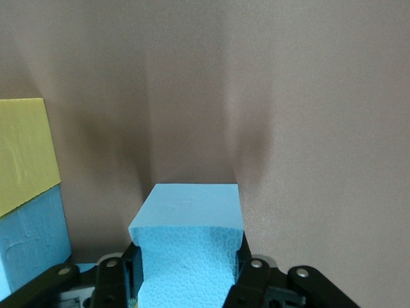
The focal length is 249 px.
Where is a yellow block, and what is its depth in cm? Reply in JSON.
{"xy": [23, 154], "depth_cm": 15.5}
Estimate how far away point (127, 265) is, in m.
0.118
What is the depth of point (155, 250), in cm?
12.9
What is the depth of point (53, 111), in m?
0.173
